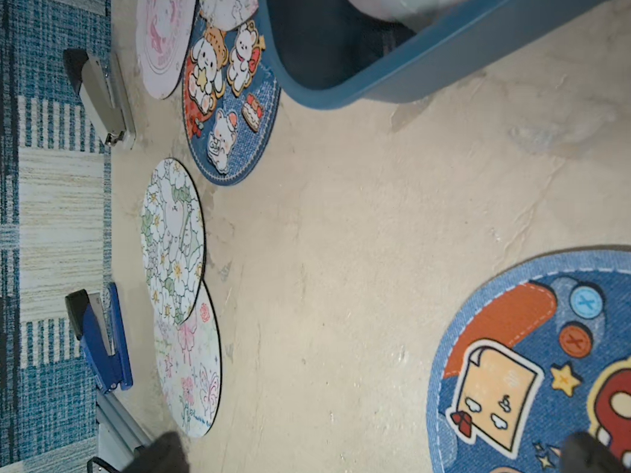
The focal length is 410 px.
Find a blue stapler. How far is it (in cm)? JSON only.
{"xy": [105, 349], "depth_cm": 59.1}
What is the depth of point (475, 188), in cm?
21.0
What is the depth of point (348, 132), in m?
0.273
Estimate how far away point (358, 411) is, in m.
0.273
